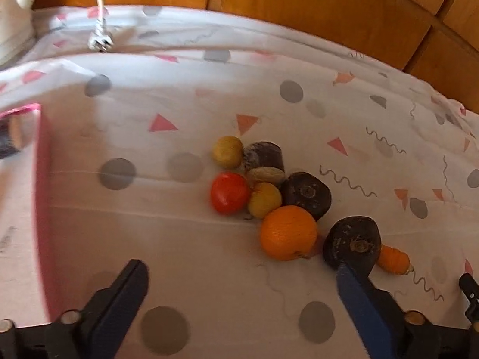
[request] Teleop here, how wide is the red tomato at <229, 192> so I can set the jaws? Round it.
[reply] Edge to edge, the red tomato at <229, 192> spans 3 centimetres.
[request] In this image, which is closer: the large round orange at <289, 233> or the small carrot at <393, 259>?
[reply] In this photo, of the large round orange at <289, 233> and the small carrot at <393, 259>, the one closer to the camera is the large round orange.
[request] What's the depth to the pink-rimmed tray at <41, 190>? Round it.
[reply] Looking through the camera, the pink-rimmed tray at <41, 190> is about 15 centimetres away.
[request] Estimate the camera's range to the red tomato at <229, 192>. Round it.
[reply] The range from the camera to the red tomato at <229, 192> is 19 centimetres.
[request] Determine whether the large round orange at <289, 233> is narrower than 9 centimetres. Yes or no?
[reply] Yes.
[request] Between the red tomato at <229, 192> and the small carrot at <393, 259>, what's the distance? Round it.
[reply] From the red tomato at <229, 192> to the small carrot at <393, 259> it is 15 centimetres.
